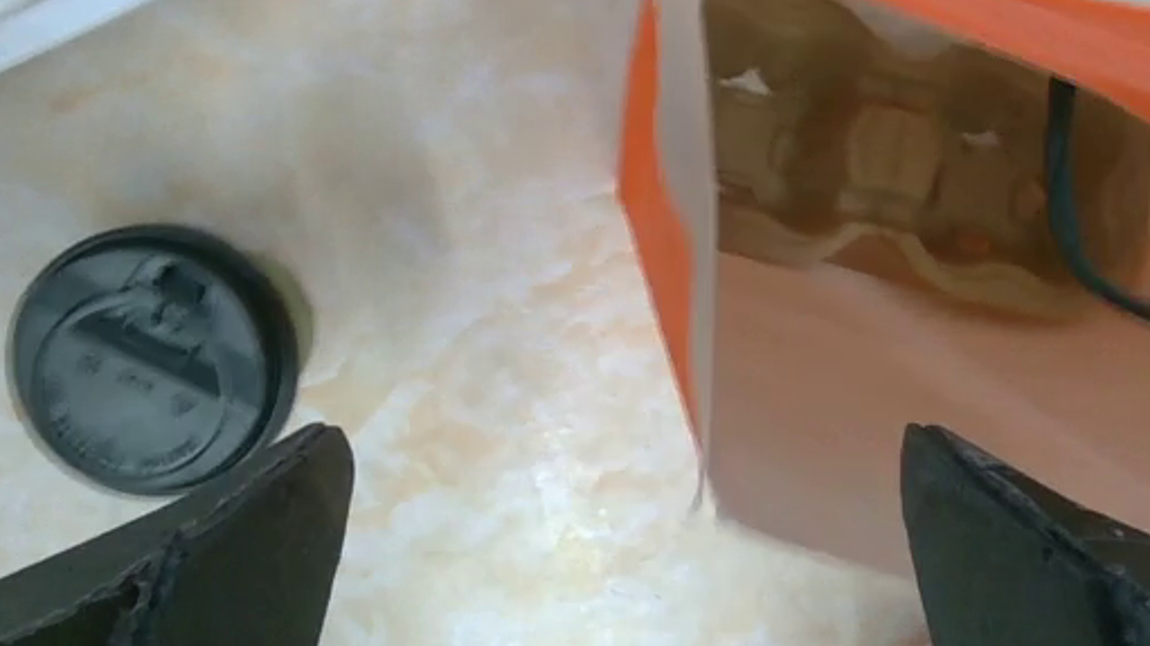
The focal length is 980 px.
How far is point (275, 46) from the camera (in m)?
0.41
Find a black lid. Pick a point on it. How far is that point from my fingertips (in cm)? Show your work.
Where the fingertips would meet: at (623, 439), depth ≈ 14.9 cm
Black lid: at (154, 334), depth ≈ 30.6 cm
Ahead = object depth - fingertip depth = 30.6 - 14.9 = 15.7 cm
Right of the fingertips ≈ -14.8 cm
Down from the fingertips ≈ -1.3 cm
Distance = √(ahead² + right² + down²) = √(15.7² + (-14.8)² + (-1.3)²) = 21.6 cm
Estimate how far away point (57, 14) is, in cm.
30.4
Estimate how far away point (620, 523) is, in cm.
44.8
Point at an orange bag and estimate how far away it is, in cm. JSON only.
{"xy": [914, 115], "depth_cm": 40.7}
